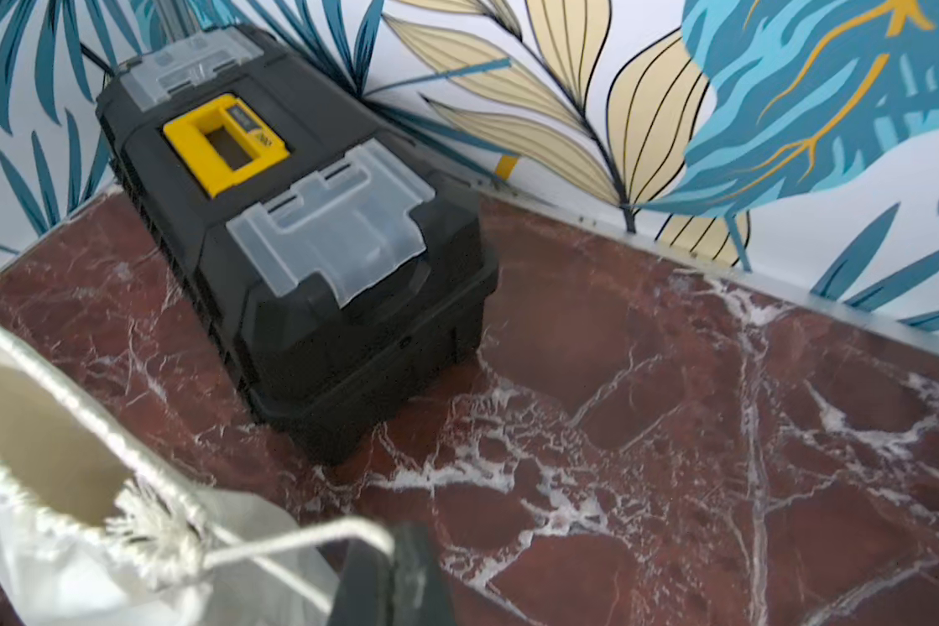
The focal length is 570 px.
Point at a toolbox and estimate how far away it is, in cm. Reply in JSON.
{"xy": [314, 232], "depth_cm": 38.5}
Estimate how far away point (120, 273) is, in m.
0.647
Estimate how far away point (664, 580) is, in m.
0.386
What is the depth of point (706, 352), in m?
0.492
